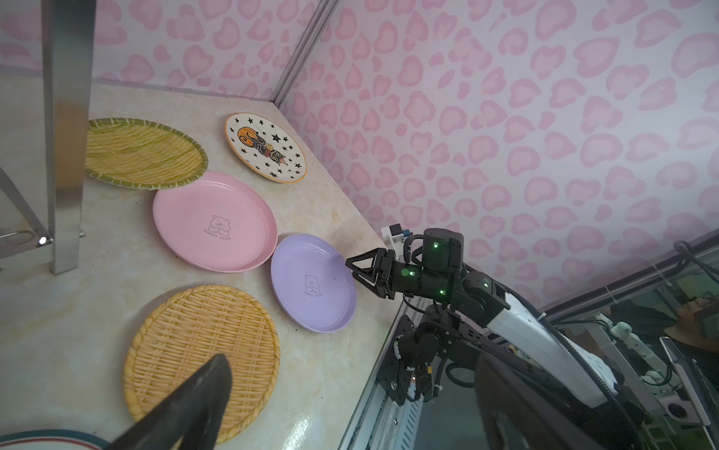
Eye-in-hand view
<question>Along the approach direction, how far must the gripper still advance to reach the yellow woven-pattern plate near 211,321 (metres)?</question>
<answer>Approximately 0.192m.</answer>
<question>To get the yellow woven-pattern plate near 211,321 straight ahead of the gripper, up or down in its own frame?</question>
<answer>The gripper should go down.</answer>
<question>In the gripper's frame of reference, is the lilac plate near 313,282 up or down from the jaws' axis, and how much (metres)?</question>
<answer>Move 0.245m down.</answer>
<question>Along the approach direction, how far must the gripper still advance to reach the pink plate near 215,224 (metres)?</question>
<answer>Approximately 0.335m.</answer>
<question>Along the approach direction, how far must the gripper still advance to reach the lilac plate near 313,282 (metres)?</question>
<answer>Approximately 0.351m.</answer>
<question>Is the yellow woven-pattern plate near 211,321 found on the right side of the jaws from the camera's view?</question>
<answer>no</answer>
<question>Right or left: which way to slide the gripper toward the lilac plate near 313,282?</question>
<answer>Left, I think.</answer>
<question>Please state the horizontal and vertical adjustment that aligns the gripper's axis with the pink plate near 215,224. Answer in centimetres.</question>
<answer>It's 23.9cm left and 11.1cm down in the gripper's frame.</answer>
